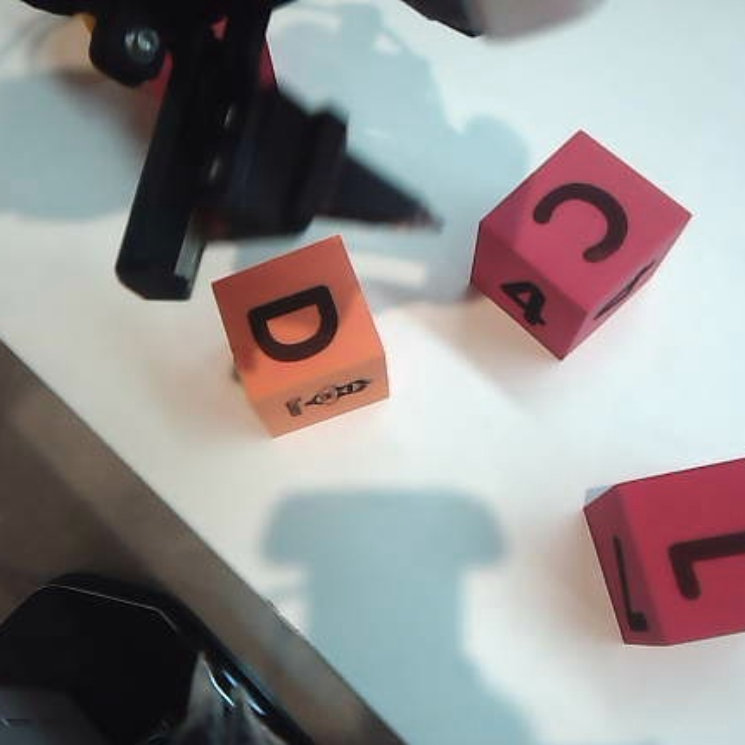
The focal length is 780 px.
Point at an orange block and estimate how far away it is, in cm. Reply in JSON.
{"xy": [296, 318], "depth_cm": 28.0}
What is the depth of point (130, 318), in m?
0.345
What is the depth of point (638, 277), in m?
0.283
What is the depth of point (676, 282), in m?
0.316
